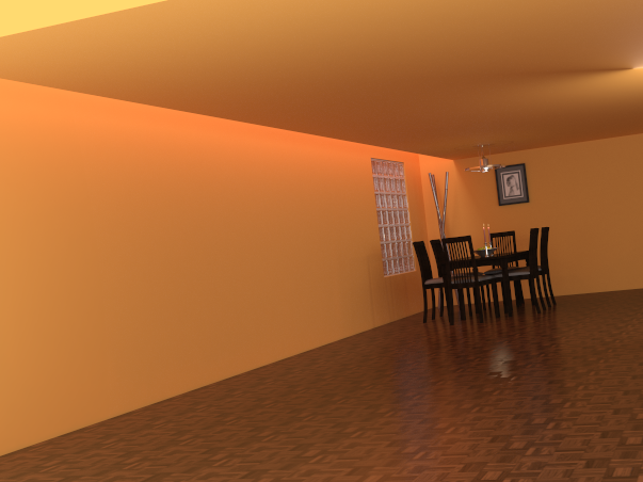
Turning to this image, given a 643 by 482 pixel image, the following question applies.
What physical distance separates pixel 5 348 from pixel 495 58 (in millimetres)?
2879

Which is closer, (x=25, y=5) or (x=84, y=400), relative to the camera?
(x=25, y=5)

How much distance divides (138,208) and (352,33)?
2.31 m

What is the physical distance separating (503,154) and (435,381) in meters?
6.05

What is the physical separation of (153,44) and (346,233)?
5.12m

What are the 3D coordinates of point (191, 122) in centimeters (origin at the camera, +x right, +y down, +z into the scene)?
(-89, -82, 658)

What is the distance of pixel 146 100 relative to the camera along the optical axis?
5.21 metres

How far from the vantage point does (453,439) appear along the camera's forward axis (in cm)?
369

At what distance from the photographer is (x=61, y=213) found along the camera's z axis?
17.2 feet

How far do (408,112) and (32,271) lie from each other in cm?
291

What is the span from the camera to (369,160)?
31.9 ft

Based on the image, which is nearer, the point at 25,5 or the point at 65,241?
the point at 25,5

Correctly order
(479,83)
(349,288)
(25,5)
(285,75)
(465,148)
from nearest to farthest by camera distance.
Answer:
1. (25,5)
2. (285,75)
3. (479,83)
4. (349,288)
5. (465,148)

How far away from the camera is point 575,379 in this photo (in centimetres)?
476

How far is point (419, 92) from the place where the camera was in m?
5.84

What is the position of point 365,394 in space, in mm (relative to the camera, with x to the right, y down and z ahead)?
(239, 831, 5147)

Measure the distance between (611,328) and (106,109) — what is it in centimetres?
382

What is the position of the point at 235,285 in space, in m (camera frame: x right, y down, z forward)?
(-0.62, 0.32, 6.89)

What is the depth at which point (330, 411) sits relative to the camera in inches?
186

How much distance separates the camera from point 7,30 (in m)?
3.59

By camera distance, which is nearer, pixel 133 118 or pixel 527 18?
pixel 527 18

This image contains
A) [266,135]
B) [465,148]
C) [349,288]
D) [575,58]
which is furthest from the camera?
[465,148]

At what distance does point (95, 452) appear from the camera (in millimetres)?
4419
